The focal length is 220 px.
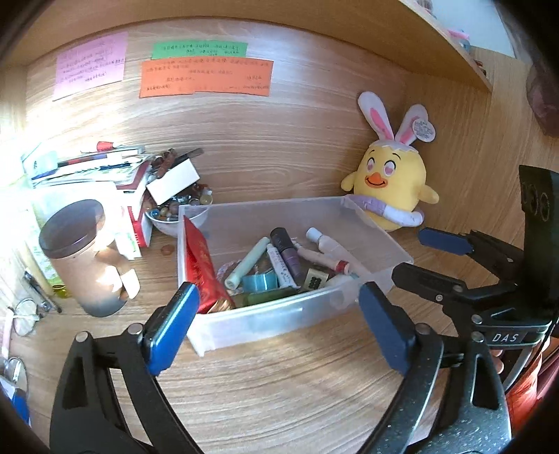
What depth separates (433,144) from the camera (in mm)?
338

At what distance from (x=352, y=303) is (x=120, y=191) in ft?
1.014

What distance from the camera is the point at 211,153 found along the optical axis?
33.5 centimetres

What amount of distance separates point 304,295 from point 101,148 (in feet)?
1.145

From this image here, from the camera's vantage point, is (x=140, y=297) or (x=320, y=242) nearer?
(x=140, y=297)

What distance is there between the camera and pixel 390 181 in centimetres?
33.9

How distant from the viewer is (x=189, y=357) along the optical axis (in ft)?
0.570

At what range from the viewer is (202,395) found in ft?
0.471

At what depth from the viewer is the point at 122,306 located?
192 millimetres

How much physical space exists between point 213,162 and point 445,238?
35.0 centimetres

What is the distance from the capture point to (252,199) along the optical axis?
1.355 feet

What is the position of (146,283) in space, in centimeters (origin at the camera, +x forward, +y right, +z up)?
(23.6, -17.4, -7.4)

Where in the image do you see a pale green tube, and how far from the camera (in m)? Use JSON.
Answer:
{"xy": [246, 264], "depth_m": 0.260}

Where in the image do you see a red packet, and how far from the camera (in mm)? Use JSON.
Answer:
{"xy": [201, 265], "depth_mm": 197}

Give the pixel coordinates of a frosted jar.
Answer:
[82,255]

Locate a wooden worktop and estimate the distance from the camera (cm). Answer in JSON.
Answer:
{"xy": [280, 391], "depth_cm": 16.0}

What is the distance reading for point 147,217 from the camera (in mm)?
284

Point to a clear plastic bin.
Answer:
(266, 323)

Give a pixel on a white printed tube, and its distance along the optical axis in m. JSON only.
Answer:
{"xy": [280, 267], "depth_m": 0.264}

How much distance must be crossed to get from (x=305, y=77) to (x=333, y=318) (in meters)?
0.375

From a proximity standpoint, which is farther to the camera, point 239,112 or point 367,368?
point 239,112

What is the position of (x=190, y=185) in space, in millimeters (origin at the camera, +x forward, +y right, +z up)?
(309, -137, 63)
